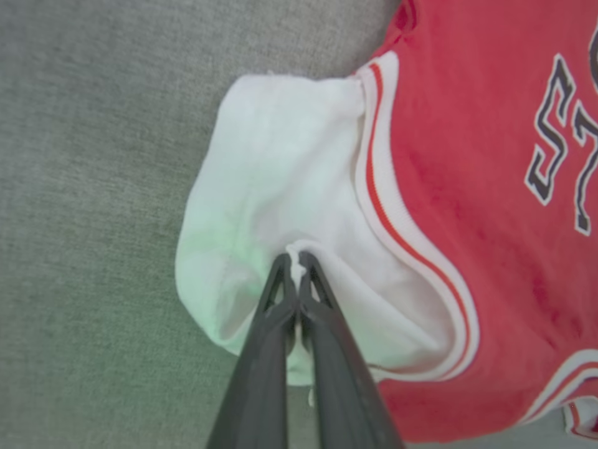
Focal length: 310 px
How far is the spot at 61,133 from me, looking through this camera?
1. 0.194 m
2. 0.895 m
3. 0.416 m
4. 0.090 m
4
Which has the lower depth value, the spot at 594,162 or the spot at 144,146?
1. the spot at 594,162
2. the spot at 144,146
2
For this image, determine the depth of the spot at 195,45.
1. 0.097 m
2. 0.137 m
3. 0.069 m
1
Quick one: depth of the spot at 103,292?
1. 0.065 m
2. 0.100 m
2
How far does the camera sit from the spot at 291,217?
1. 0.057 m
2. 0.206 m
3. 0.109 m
3
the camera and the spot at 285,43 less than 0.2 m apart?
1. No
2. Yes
2
